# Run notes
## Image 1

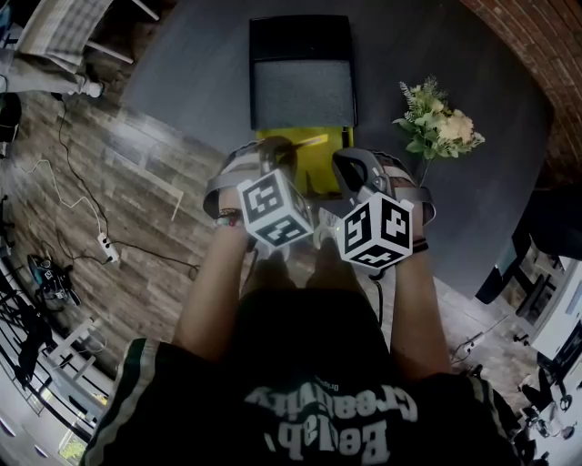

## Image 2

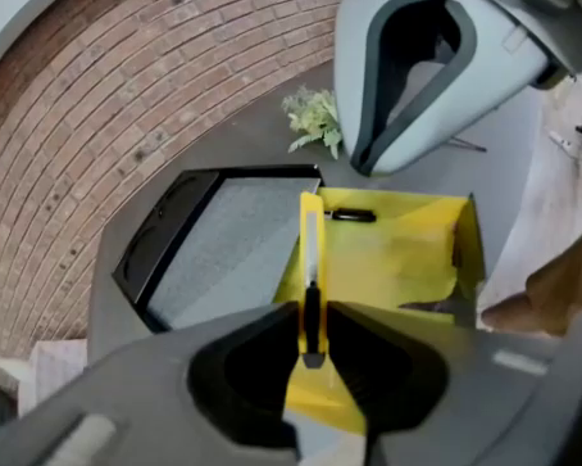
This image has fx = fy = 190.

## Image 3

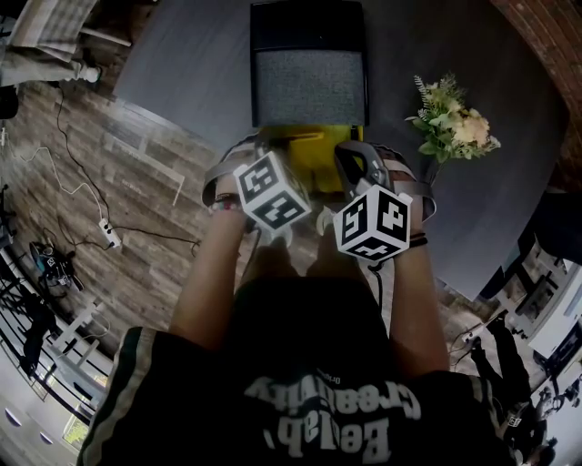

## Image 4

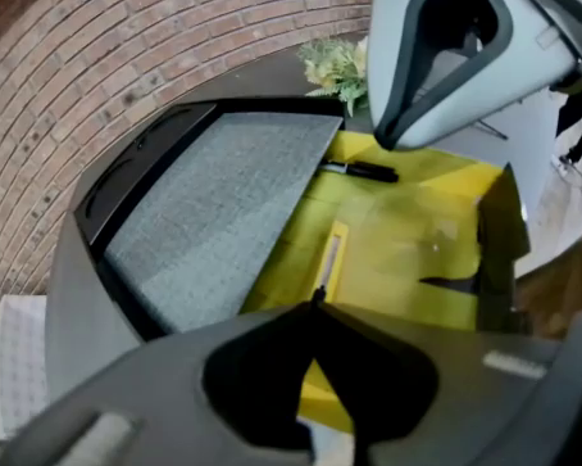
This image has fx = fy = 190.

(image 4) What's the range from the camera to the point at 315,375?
12 cm.

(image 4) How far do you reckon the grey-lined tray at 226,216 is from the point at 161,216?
6 cm.

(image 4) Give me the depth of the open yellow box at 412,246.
14 cm.

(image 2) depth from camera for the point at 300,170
19 cm.

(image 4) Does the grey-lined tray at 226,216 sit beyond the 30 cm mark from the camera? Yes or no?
No.

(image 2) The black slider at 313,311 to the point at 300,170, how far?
14 cm.

